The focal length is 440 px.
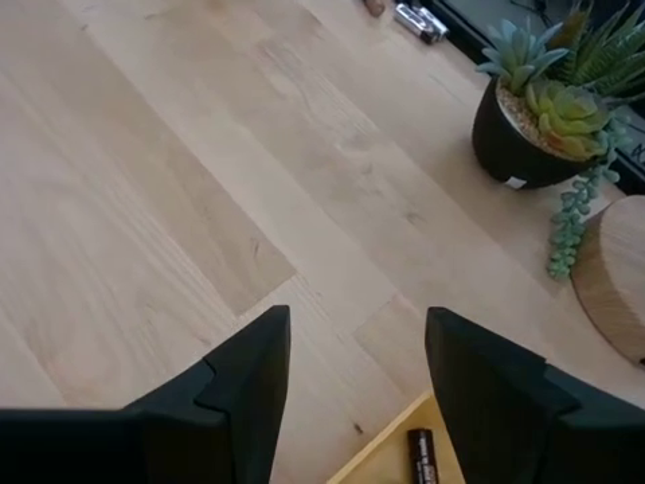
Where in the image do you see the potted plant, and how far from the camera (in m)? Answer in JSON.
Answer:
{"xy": [546, 108], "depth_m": 0.296}

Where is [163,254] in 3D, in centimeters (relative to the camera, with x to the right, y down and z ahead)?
(-9.6, 0.8, 25.9)

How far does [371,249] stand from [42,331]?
0.20 metres

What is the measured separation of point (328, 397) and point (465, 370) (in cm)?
17.4

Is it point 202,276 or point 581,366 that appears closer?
point 202,276

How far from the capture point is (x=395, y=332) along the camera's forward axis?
272 millimetres

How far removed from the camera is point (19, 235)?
0.24m

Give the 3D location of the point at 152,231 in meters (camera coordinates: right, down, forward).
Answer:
(-0.104, -0.006, 0.265)

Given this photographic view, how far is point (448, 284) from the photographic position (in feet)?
0.98

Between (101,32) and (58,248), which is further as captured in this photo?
(101,32)

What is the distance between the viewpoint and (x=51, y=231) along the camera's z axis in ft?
0.82

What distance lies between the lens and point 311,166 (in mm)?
320

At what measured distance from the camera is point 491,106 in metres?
0.33

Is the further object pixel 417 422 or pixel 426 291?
pixel 426 291

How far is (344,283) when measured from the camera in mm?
280

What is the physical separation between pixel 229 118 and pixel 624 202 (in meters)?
0.31

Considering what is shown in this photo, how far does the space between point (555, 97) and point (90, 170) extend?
1.035ft

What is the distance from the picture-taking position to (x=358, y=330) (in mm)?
267
